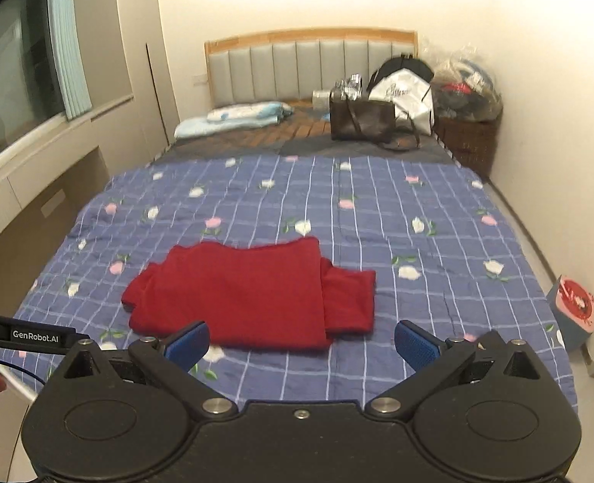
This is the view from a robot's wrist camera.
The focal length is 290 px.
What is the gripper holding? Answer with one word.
Nothing

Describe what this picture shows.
A black gripper is in front of a bed with a folded red cloth lying on a blue floral cover, and bags piled near the headboard.

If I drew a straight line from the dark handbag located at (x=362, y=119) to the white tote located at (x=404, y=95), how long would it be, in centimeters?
35.9 cm

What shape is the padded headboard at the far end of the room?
The headboard is a wide rectangle with a slightly curved top.

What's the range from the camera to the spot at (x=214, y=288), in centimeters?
58.0 cm

